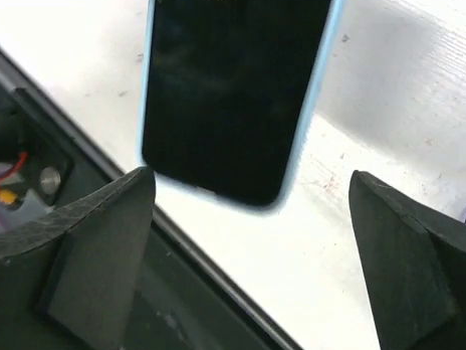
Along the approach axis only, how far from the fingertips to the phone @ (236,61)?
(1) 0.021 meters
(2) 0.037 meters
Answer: 2
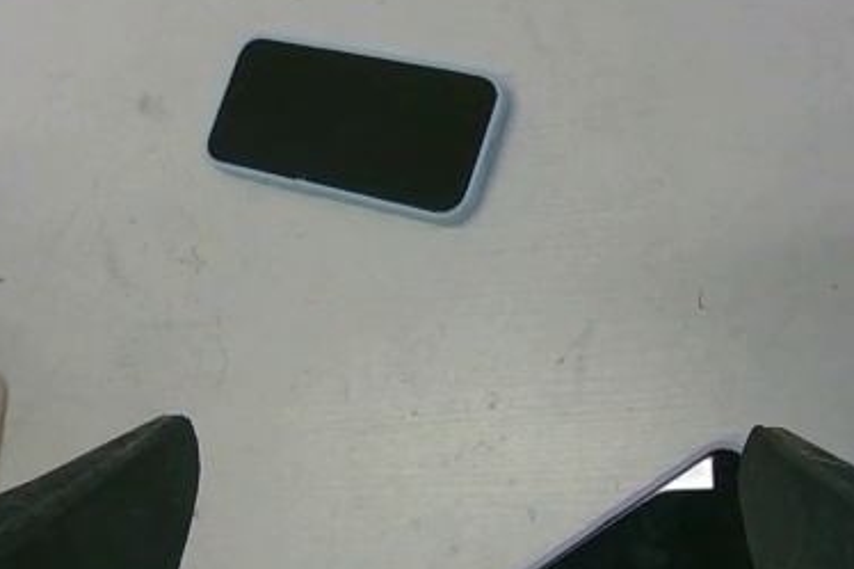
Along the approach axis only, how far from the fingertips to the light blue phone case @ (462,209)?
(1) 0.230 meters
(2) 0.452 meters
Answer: 1
